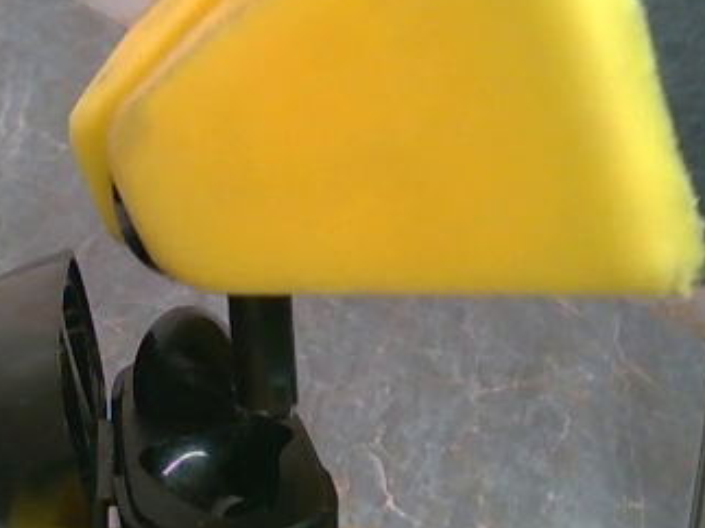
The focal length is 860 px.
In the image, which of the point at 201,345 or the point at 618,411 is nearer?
the point at 201,345

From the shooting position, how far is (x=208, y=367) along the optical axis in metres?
0.084

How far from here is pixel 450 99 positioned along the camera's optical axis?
5.7 centimetres

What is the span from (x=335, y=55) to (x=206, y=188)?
1.4 centimetres

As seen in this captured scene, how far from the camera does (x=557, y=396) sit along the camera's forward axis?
0.563 metres

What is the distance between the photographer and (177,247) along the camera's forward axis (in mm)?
66

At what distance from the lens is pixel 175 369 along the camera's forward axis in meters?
0.082

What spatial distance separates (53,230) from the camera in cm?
50.4

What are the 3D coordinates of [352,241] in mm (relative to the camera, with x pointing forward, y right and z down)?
(62, 0, -2)

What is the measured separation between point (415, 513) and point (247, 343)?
0.378 meters

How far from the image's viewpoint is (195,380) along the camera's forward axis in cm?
8.2

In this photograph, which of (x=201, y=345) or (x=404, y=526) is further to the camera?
(x=404, y=526)

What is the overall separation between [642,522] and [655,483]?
4.0cm

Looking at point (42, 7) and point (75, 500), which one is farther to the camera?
point (42, 7)

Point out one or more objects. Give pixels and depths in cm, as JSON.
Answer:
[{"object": "black charging case", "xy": [217, 496], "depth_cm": 7.8}]

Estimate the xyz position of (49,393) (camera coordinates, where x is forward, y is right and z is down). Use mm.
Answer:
(65, -24, 10)

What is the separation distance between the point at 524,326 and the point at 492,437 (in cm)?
13.0

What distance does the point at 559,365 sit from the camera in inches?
23.30
